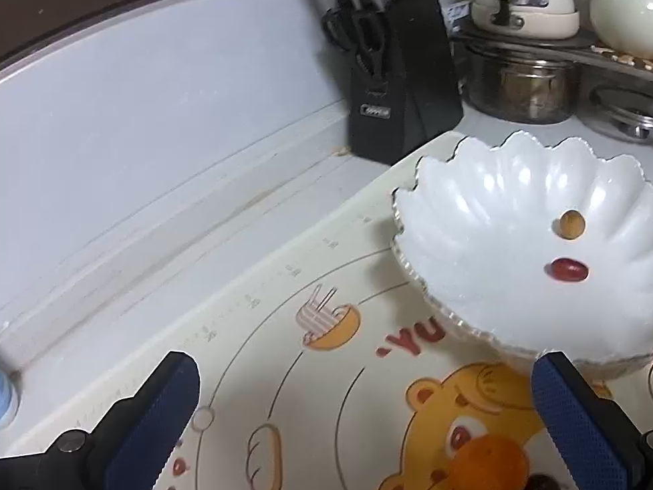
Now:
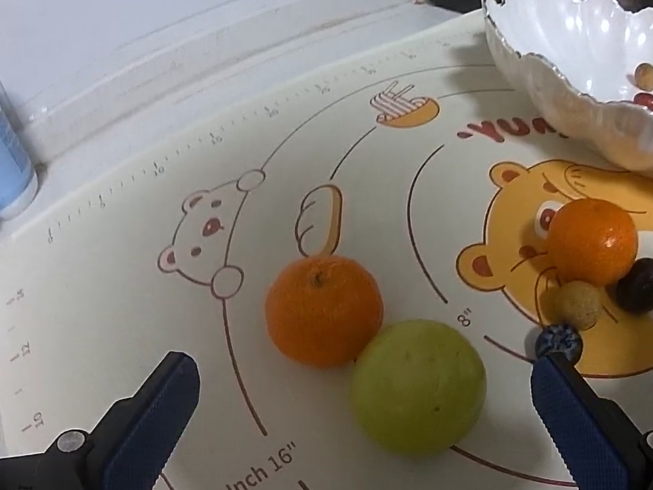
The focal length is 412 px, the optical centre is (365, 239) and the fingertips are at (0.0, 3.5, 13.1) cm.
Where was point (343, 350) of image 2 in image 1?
out of view
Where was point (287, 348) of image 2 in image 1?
out of view
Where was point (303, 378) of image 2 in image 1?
out of view
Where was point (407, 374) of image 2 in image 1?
out of view
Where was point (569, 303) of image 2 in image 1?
out of view
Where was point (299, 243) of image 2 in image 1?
[251, 485]
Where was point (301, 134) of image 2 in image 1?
[238, 363]
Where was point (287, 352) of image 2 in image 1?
out of view
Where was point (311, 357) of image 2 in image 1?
out of view
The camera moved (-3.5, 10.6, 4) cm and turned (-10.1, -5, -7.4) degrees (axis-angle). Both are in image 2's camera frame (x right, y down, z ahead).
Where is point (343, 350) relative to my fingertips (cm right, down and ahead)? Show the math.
In image 1: out of view, so can't triangulate
Depth ≈ 15.1 cm
Right of the camera = (x - centre x) × depth / focal length = (343 - 365) × 15.1 / 412 = -0.8 cm
Down from the camera = (y - centre y) × depth / focal length = (350 - 239) × 15.1 / 412 = 4.1 cm
From the fingertips = (right, down, depth) - fingertips = (-0.8, 4.1, 15.1) - (0.0, 3.5, 13.1) = (-0.8, 0.6, 2.0) cm
Between the fingers? no
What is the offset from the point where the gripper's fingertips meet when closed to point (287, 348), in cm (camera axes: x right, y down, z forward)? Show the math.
In image 1: out of view, so can't triangulate
Depth ≈ 15.2 cm
Right of the camera ≈ -3.0 cm
Down from the camera ≈ 4.2 cm
From the fingertips = (right, down, depth) - fingertips = (-3.0, 4.2, 15.2) - (0.0, 3.5, 13.1) = (-3.0, 0.7, 2.1) cm
Between the fingers? no
